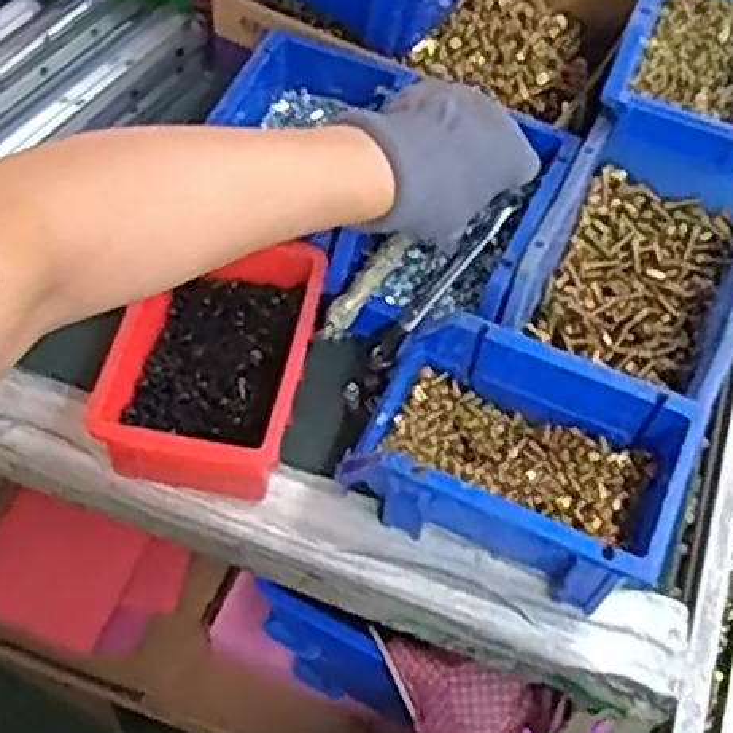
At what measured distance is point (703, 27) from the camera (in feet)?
2.226

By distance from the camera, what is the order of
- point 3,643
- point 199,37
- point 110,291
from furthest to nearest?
point 3,643
point 199,37
point 110,291

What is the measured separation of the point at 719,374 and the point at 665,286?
0.093 meters

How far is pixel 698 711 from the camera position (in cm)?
52.8

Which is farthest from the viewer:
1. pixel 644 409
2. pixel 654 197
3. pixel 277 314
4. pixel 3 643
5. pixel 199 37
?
pixel 3 643

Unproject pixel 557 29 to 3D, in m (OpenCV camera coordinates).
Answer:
(0.137, -0.242, 0.741)

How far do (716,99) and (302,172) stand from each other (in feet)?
1.031

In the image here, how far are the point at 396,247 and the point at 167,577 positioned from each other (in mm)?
452

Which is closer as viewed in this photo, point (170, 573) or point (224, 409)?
point (224, 409)

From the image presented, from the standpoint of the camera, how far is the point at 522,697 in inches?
25.43

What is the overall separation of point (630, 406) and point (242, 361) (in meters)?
0.216

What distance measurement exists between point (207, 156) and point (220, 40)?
0.350m

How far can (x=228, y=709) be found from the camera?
862mm

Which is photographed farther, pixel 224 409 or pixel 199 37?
pixel 199 37

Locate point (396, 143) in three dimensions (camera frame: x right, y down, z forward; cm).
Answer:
(1.6, -11.7, 54.1)

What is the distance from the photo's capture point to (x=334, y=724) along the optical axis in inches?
33.72

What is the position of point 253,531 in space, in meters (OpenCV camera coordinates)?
(-0.060, 0.087, 0.540)

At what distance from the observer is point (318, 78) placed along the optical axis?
68.7 centimetres

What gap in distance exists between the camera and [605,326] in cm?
60.7

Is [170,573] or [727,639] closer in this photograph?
[727,639]

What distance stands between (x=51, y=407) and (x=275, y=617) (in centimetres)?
27.6

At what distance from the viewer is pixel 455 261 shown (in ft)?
2.007

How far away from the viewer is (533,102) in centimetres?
70.3
